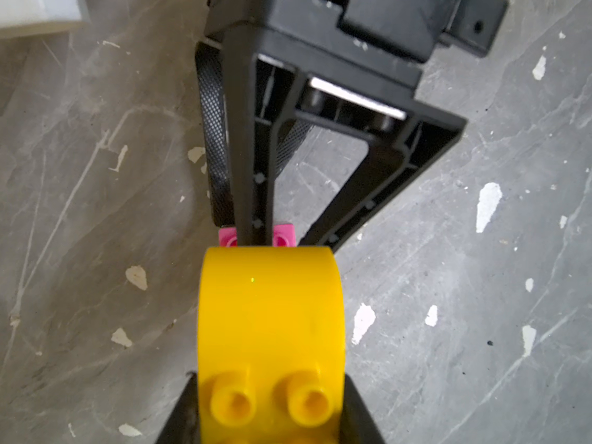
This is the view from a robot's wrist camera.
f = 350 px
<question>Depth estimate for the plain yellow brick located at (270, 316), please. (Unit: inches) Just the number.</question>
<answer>3.0</answer>
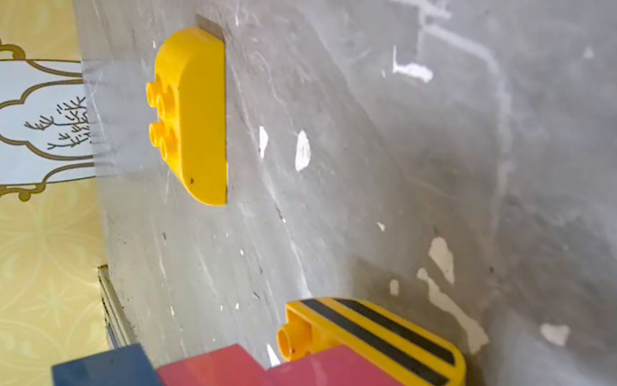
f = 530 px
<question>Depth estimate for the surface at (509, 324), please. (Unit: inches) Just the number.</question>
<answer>4.0</answer>
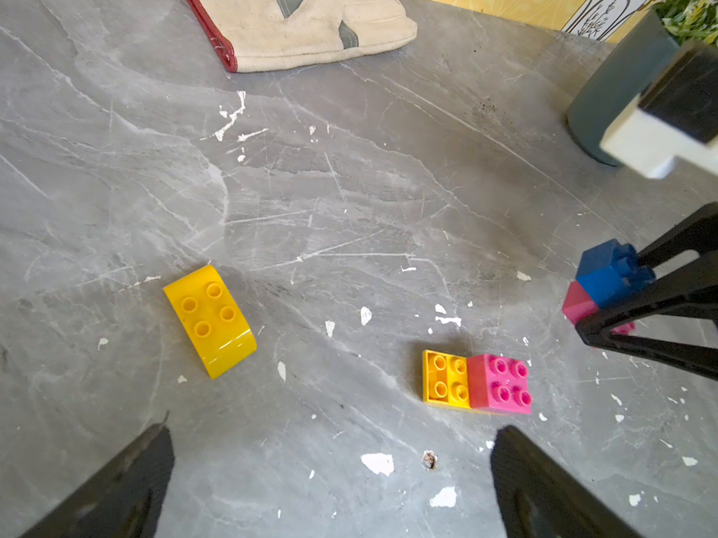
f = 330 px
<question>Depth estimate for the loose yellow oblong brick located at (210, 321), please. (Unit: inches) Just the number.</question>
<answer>7.5</answer>
